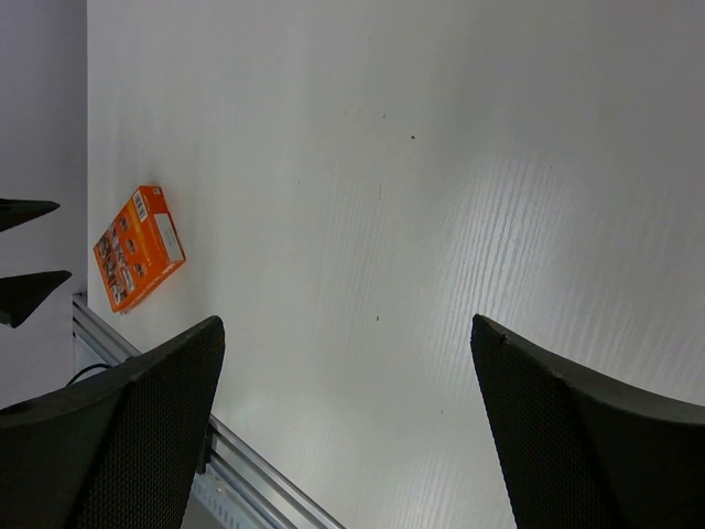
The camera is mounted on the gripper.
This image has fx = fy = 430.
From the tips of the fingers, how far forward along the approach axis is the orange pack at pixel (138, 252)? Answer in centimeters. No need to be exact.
around 27 centimeters
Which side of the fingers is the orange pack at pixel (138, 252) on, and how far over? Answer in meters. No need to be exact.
left: 0.25 meters
